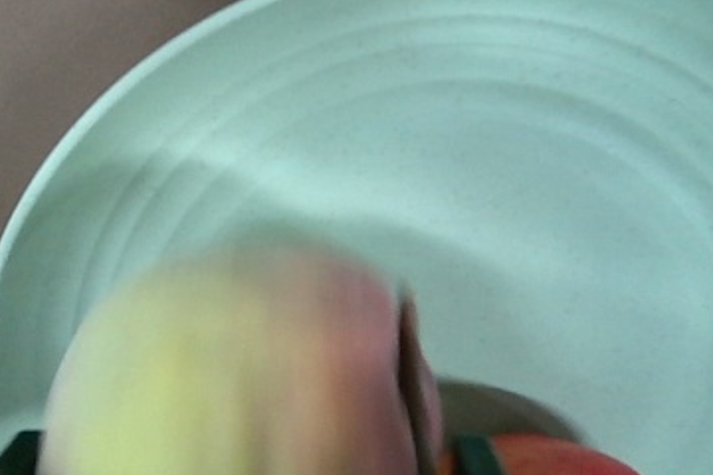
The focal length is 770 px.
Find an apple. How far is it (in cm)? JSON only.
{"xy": [246, 414], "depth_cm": 11.1}
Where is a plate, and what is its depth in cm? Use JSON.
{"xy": [654, 218], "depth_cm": 18.4}
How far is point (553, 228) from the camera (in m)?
0.186
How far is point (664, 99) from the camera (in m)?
0.172
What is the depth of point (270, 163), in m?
0.182
